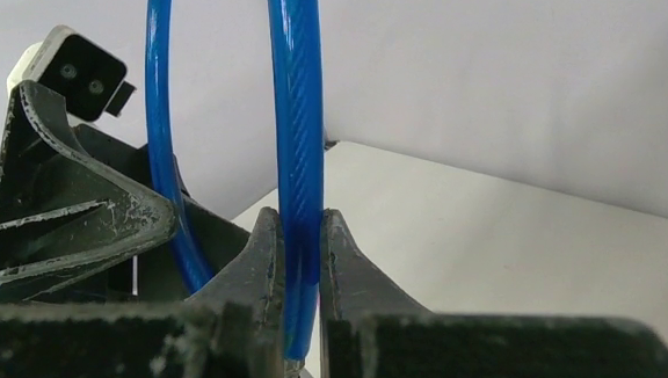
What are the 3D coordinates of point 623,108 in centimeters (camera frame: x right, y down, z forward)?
(36.5, -10.3, 64.3)

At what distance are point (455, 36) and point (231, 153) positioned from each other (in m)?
0.461

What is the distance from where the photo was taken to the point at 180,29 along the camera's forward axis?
809 millimetres

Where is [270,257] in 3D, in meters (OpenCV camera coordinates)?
(-0.013, 0.014, 0.105)

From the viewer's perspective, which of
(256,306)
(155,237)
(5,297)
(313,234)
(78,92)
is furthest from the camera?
(78,92)

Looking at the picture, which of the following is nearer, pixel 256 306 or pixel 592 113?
pixel 256 306

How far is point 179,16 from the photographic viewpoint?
2.627ft

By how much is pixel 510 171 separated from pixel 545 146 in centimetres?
7.9

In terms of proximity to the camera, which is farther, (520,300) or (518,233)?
(518,233)

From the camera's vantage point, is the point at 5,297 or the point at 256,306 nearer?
the point at 256,306

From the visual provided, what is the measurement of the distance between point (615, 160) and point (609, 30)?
18.0cm

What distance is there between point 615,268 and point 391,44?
46.3cm

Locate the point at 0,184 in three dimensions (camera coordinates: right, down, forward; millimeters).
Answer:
(-138, -2, 197)

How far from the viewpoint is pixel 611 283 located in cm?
60.8

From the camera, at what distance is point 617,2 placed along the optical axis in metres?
0.581

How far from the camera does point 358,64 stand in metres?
0.904

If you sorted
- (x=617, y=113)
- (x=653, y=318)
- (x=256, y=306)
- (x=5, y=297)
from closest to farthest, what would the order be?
(x=256, y=306) → (x=5, y=297) → (x=653, y=318) → (x=617, y=113)

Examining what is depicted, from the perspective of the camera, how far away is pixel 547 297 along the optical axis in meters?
0.609

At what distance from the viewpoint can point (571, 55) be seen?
648mm

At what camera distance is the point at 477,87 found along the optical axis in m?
0.767

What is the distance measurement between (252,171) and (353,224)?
11.53 inches

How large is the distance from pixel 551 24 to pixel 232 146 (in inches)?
22.87

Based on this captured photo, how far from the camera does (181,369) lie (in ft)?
0.119
